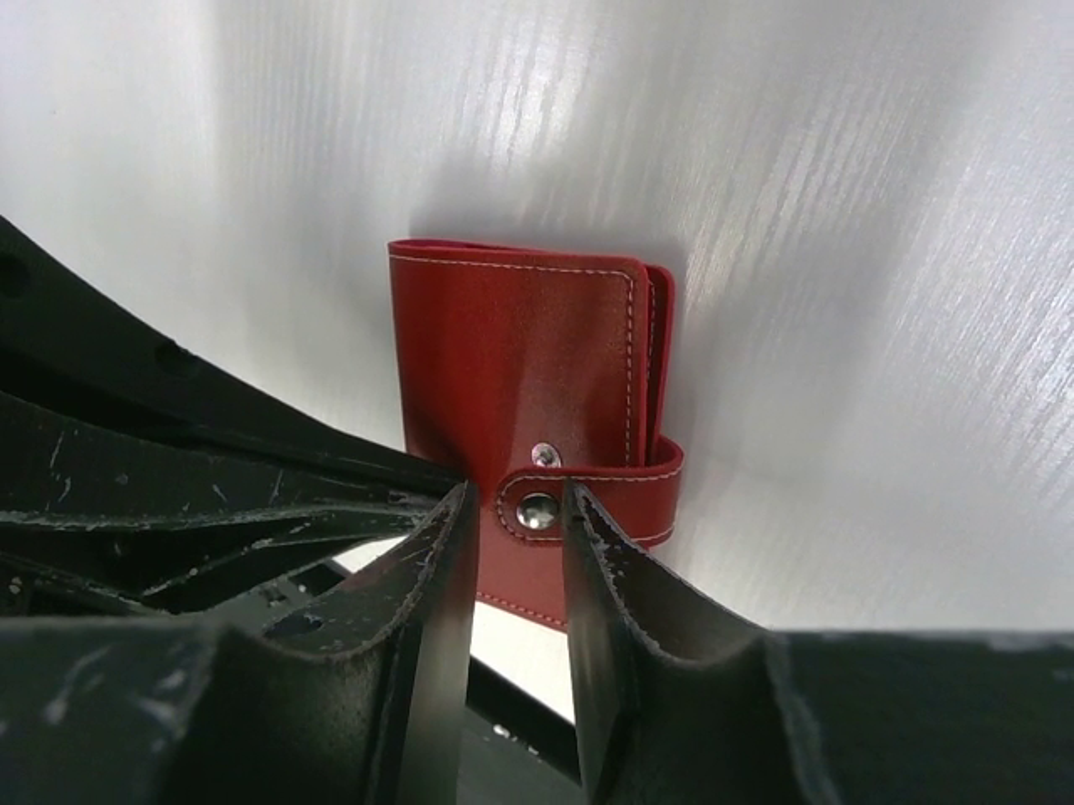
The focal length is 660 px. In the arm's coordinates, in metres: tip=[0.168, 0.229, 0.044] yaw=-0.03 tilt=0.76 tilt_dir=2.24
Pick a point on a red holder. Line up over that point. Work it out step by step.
Red holder: at (531, 351)
Spot straight below the gripper: (542, 481)
Offset right in the image ~ -0.007 m
Offset up in the image ~ 0.030 m
Image right, in the arm's axes = (cos(yaw), sin(yaw)) = (cos(-0.03), sin(-0.03)) = (1.000, -0.030)
Image up, in the arm's axes = (-sin(yaw), cos(yaw)) = (0.030, 1.000)
Move = offset right * image right + offset up * image up = -0.007 * (1.000, -0.030) + 0.030 * (0.030, 1.000) = (-0.006, 0.030) m
New position = tip + move = (0.168, 0.229) + (-0.006, 0.030) = (0.162, 0.259) m
Distance to move = sqrt((-0.006)**2 + 0.030**2) = 0.031 m
Already lined up (within 0.02 m)? 0.031 >= 0.02, so no
